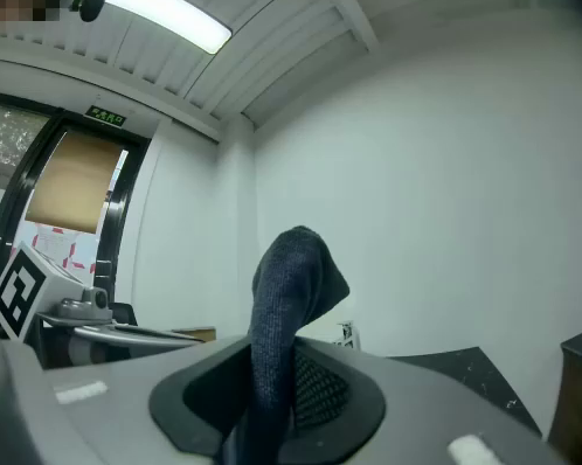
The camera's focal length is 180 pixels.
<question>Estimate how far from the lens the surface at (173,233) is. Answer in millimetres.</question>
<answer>1004mm</answer>
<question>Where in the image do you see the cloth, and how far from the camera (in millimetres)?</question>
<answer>(286,307), 95mm</answer>
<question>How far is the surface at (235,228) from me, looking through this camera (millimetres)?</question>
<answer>1056mm</answer>
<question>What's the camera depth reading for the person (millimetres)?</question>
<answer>not in view</answer>
